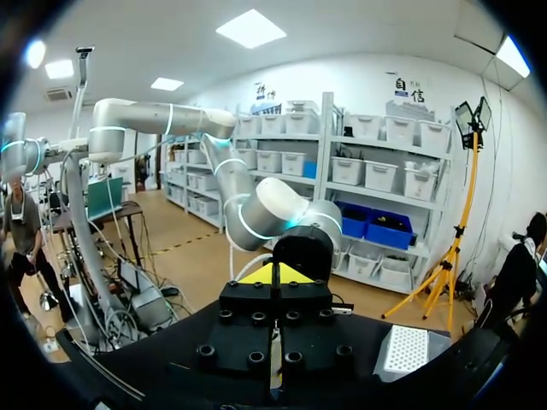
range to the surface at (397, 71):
1.32 m
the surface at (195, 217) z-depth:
2.99 m
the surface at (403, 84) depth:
1.32 m
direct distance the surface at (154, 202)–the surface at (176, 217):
1.30 m
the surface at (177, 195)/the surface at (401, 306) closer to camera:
The surface at (401, 306)
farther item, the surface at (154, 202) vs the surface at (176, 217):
The surface at (154, 202)
